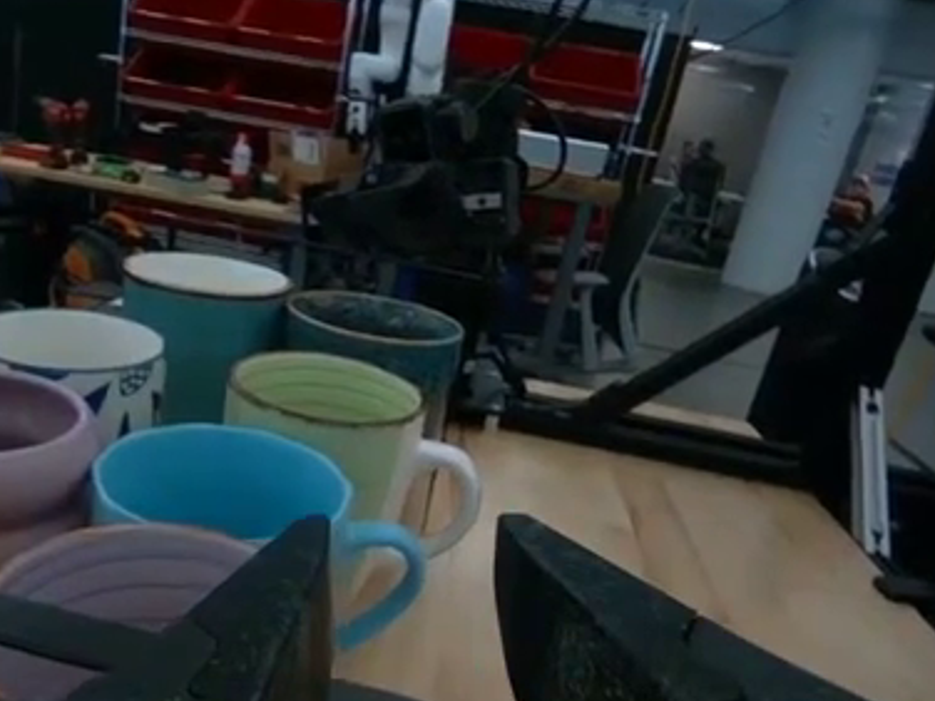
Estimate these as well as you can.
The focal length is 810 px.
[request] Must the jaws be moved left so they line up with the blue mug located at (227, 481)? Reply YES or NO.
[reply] YES
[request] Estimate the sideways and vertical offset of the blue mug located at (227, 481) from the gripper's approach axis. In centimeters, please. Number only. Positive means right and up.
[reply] -5.9, -7.4
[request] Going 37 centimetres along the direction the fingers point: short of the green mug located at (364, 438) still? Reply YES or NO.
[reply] NO
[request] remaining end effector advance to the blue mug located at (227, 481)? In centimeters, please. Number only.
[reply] 18.8
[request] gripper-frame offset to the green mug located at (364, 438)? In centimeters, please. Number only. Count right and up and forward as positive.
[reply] -0.6, -6.3, 20.5
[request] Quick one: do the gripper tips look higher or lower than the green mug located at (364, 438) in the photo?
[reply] lower
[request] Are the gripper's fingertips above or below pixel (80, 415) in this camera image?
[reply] below
